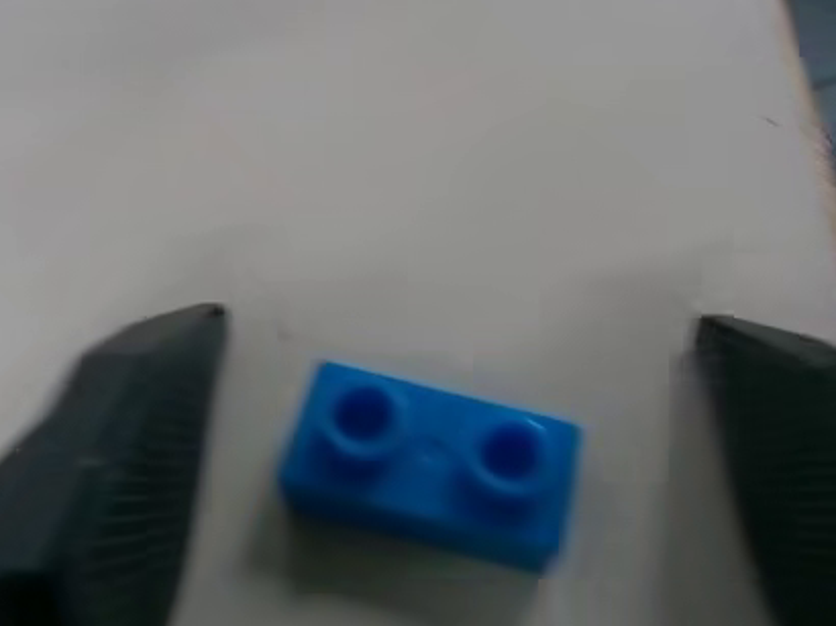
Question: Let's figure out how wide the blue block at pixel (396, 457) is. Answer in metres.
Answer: 0.016 m

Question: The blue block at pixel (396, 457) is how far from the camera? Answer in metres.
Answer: 0.085 m

